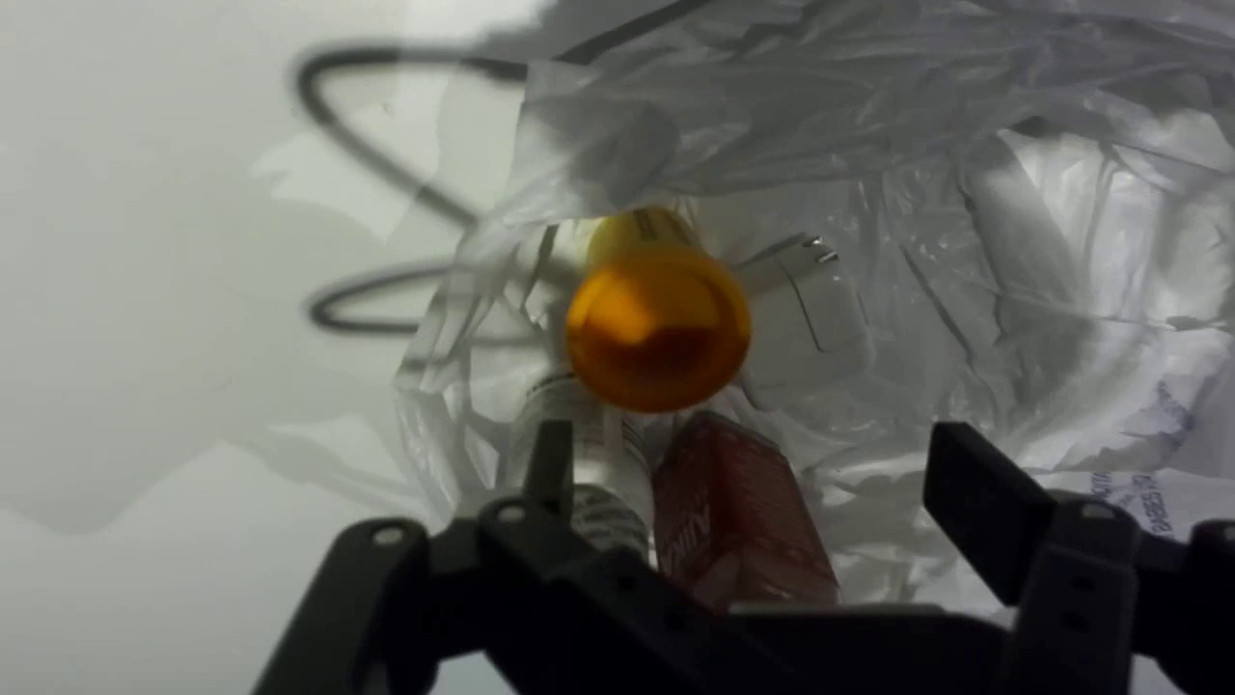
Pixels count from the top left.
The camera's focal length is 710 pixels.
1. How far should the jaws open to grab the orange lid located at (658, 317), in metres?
0.049
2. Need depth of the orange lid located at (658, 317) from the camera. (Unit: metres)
0.192
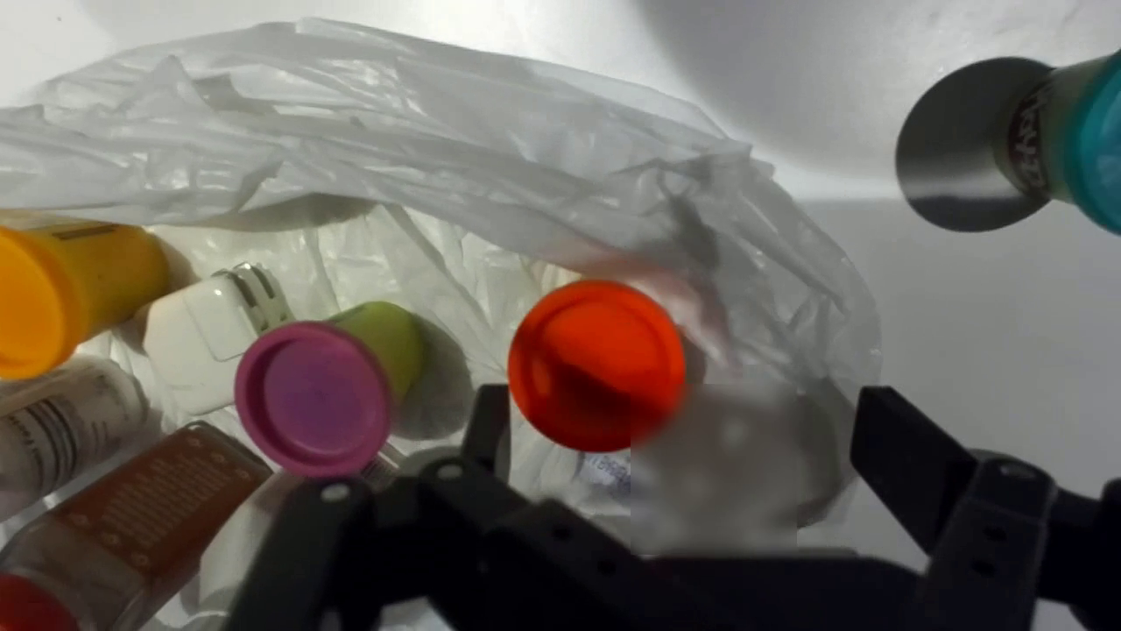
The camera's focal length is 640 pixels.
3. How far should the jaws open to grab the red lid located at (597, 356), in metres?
0.050
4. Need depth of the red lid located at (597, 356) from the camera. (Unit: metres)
0.185
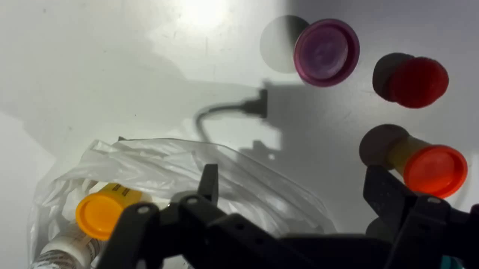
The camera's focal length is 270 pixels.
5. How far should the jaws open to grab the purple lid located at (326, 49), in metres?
0.049
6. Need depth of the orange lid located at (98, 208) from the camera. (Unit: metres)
0.270
